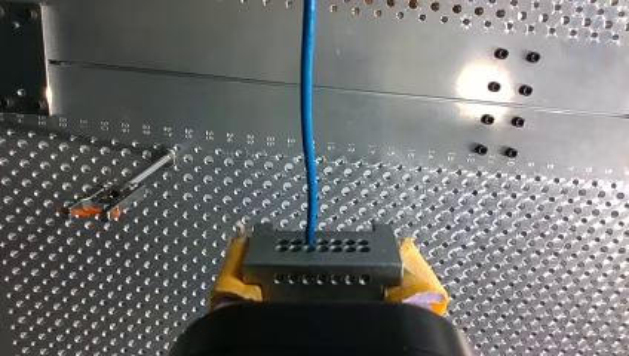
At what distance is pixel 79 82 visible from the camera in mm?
419

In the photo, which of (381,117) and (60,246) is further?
(60,246)

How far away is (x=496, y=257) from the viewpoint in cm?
47.8

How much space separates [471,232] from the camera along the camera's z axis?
46.8 cm

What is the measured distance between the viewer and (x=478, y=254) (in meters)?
0.476

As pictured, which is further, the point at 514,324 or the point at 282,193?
the point at 514,324

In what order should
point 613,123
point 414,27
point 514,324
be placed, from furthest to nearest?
point 514,324 > point 613,123 > point 414,27

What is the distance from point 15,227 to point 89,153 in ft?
0.385

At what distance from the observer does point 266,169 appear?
446mm

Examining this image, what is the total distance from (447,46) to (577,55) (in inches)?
4.81

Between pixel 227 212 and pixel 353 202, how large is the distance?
13.0 cm

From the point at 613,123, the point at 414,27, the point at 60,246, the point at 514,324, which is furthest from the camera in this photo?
the point at 514,324

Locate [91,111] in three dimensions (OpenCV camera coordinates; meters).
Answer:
(-0.214, -0.075, 0.427)

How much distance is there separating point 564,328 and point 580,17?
332 mm

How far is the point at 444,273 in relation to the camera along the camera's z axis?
48.3 centimetres

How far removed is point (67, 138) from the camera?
435 millimetres

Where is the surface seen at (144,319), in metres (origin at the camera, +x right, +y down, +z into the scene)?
(-0.190, 0.143, 0.497)

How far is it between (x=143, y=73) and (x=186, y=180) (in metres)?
0.108

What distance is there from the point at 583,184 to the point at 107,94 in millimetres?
476

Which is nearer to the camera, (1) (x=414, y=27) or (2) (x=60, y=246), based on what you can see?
(1) (x=414, y=27)

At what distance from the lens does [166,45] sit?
0.409 meters

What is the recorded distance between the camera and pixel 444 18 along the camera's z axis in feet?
1.327

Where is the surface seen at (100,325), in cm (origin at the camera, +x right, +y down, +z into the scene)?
(-24.0, 15.0, 49.9)
